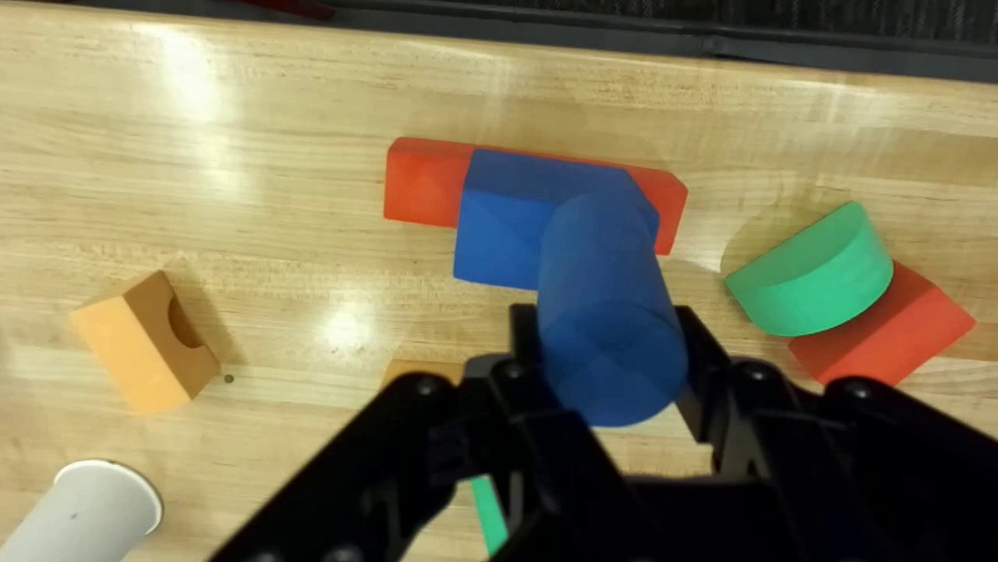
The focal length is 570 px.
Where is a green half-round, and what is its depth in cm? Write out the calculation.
Position in the image: (815, 279)
Edges: (790, 239), (841, 323)
Span in the image = √((841 - 790)² + (323 - 239)²) = 98 px
Actual span ≈ 5.2 cm
Distance from the camera = focal length · actual span / span in the image = 570 · 5.2 / 98 = 30.2 cm
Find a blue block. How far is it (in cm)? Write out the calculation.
Position in the image: (611, 334)
Edges: (539, 326), (667, 294)
Span in the image = √((667 - 539)² + (326 - 294)²) = 132 px
Actual span ≈ 3.5 cm
Distance from the camera = focal length · actual span / span in the image = 570 · 3.5 / 132 = 15.1 cm
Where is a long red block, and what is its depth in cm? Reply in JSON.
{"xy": [913, 322], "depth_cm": 30.0}
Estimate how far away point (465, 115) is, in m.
0.306
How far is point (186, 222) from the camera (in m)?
0.339
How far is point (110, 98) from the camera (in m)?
0.312
